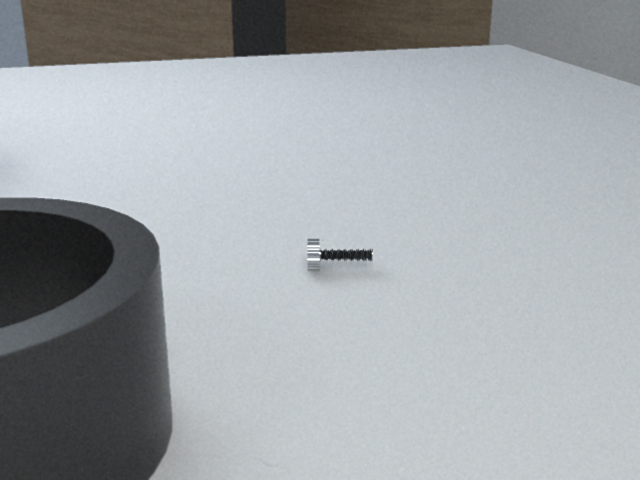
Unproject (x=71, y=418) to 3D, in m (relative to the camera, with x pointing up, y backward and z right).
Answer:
(-0.036, -0.168, -0.050)

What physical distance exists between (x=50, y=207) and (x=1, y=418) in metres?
0.083

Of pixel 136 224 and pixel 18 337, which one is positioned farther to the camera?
pixel 136 224

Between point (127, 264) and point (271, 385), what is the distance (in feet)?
0.204

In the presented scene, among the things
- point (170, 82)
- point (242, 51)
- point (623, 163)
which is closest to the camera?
point (623, 163)

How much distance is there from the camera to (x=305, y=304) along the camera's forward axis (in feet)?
0.917

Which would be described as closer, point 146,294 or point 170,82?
point 146,294

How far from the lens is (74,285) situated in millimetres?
229

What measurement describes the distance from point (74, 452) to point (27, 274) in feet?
0.255

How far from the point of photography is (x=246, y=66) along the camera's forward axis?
686 mm

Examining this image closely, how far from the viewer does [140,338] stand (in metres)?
0.182

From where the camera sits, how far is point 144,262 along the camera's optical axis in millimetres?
193

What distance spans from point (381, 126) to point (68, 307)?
0.353 m

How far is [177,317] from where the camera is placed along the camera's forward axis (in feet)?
0.888

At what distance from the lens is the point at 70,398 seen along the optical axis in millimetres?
166

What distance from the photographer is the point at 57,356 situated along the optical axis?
0.161 m

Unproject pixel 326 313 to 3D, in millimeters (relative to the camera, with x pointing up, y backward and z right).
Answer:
(-24, -274, 2)

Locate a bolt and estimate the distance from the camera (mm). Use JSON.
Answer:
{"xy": [333, 255], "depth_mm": 302}
